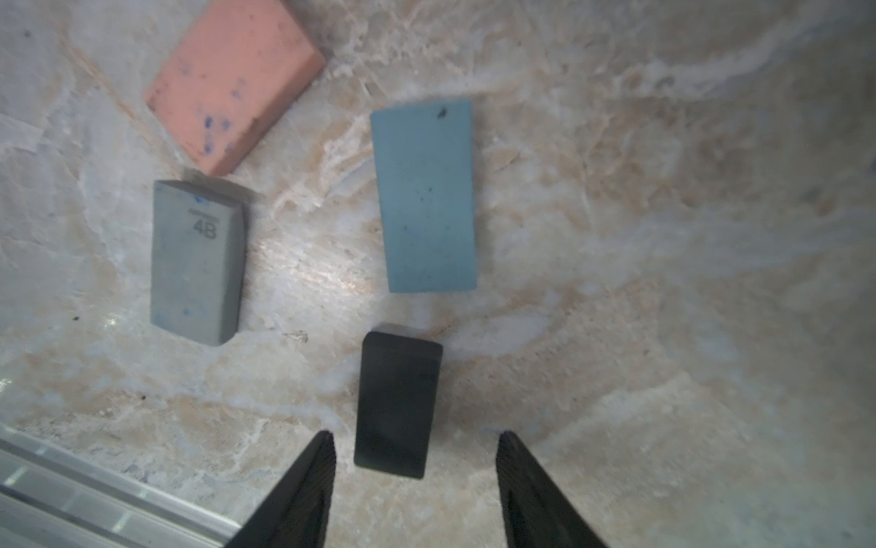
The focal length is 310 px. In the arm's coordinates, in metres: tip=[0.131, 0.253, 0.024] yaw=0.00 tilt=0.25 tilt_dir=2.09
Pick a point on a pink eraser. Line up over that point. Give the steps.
Pink eraser: pixel (244, 61)
Going straight down, the gripper lands at: (421, 438)
Gap right in the image ~ -0.044 m
Gap up in the image ~ 0.101 m
Image right, in the arm's axes = (cos(yaw), sin(yaw)) = (cos(0.00), sin(0.00)) = (1.000, 0.000)
Image up, in the arm's axes = (-sin(yaw), cos(yaw)) = (0.000, 1.000)
Move = gap right * image right + gap up * image up = -0.044 * (1.000, 0.000) + 0.101 * (0.000, 1.000) = (-0.044, 0.101) m
New position = tip + move = (0.131, 0.253) + (-0.044, 0.101) = (0.087, 0.354) m
Length of the move = sqrt((-0.044)**2 + 0.101**2) = 0.110 m
Lined up already (within 0.02 m)? 0.110 >= 0.02, so no
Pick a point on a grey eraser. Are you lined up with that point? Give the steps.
Grey eraser: pixel (199, 234)
Going straight down, the gripper lands at: (421, 438)
Gap right in the image ~ -0.066 m
Gap up in the image ~ 0.060 m
Image right, in the arm's axes = (cos(yaw), sin(yaw)) = (cos(0.00), sin(0.00)) = (1.000, 0.000)
Image up, in the arm's axes = (-sin(yaw), cos(yaw)) = (0.000, 1.000)
Move = gap right * image right + gap up * image up = -0.066 * (1.000, 0.000) + 0.060 * (0.000, 1.000) = (-0.066, 0.060) m
New position = tip + move = (0.131, 0.253) + (-0.066, 0.060) = (0.065, 0.313) m
Length of the move = sqrt((-0.066)**2 + 0.060**2) = 0.089 m
Lined up (within 0.02 m)? 0.089 >= 0.02, so no
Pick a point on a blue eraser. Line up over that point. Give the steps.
Blue eraser: pixel (421, 134)
Going straight down, the gripper lands at: (421, 438)
Gap right in the image ~ -0.001 m
Gap up in the image ~ 0.085 m
Image right, in the arm's axes = (cos(yaw), sin(yaw)) = (cos(0.00), sin(0.00)) = (1.000, 0.000)
Image up, in the arm's axes = (-sin(yaw), cos(yaw)) = (0.000, 1.000)
Move = gap right * image right + gap up * image up = -0.001 * (1.000, 0.000) + 0.085 * (0.000, 1.000) = (-0.001, 0.085) m
New position = tip + move = (0.131, 0.253) + (-0.001, 0.085) = (0.130, 0.338) m
Length of the move = sqrt((-0.001)**2 + 0.085**2) = 0.085 m
Lined up already (within 0.02 m)? 0.085 >= 0.02, so no
